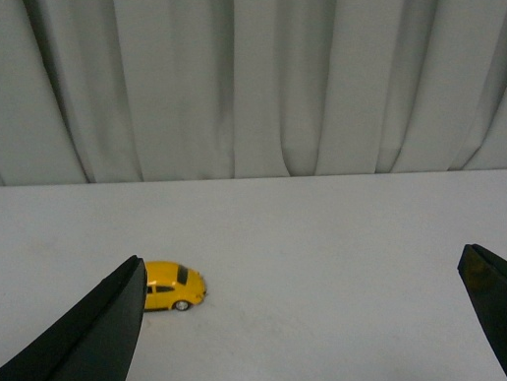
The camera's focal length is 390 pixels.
(1) vertical distance from gripper axis to the toy (end-effector frame) in mm? Number only. Positive means down.
Solution: 213
